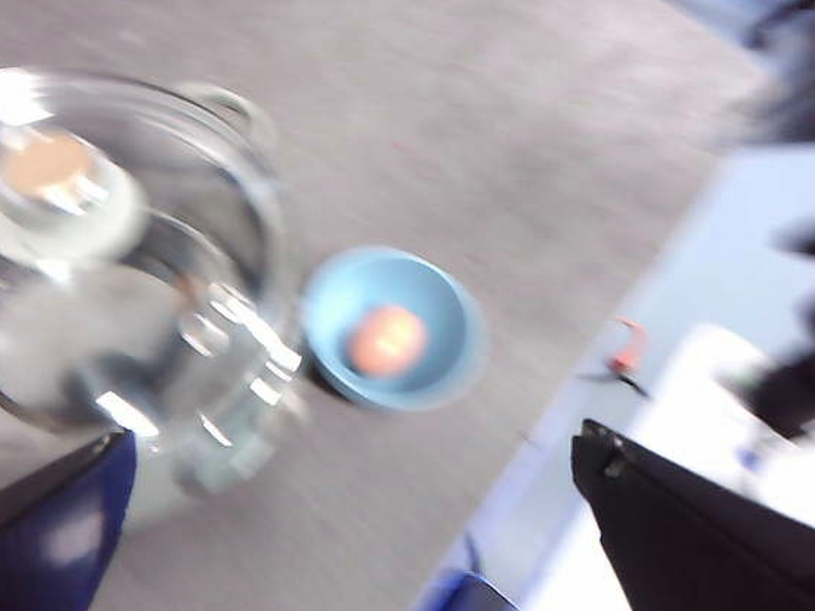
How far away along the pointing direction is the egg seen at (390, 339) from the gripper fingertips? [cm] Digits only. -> 31.5
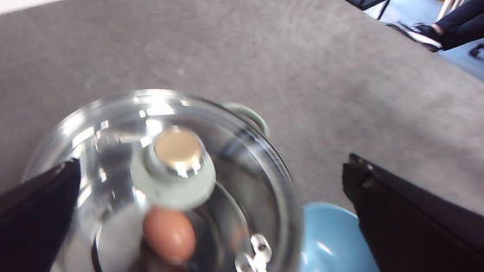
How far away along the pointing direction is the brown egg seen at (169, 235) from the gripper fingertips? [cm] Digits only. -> 20.0
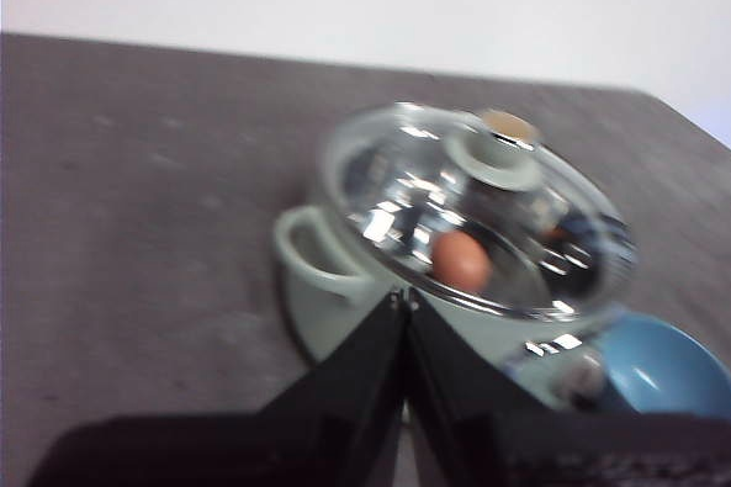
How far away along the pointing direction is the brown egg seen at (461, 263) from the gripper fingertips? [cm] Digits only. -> 27.8
